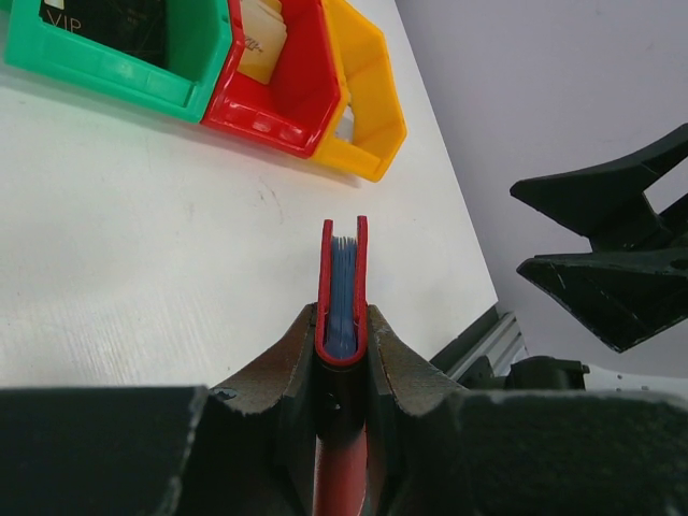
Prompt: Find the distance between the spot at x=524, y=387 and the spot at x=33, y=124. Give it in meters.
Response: 0.527 m

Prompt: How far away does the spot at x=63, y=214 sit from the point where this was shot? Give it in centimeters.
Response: 25.7 cm

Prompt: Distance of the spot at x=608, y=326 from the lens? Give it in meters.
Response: 0.257 m

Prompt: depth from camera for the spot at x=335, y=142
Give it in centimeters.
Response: 42.5 cm

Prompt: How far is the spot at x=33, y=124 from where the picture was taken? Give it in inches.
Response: 10.1 in

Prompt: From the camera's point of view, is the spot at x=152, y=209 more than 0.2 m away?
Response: yes

